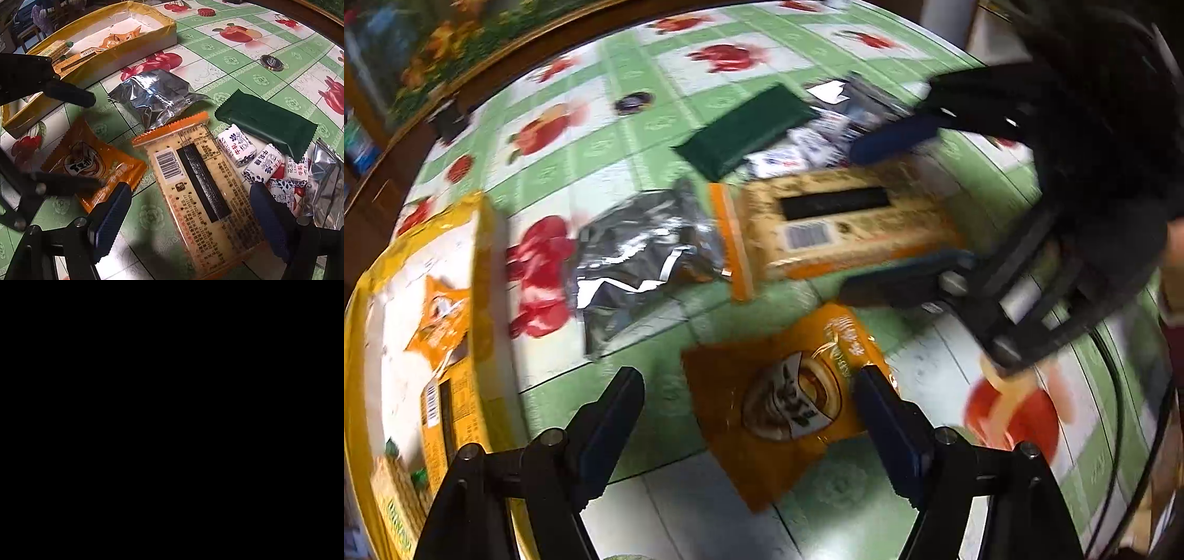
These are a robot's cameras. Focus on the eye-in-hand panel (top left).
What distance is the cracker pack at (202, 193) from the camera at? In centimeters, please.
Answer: About 11.8 centimeters from the camera.
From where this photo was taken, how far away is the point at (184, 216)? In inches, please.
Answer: Depth: 4.4 inches.
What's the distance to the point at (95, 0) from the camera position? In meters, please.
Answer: The depth is 2.888 meters.
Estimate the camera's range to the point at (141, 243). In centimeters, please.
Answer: 12.0 centimeters.
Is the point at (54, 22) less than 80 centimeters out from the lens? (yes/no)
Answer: No.
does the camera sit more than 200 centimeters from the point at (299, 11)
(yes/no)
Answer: No.
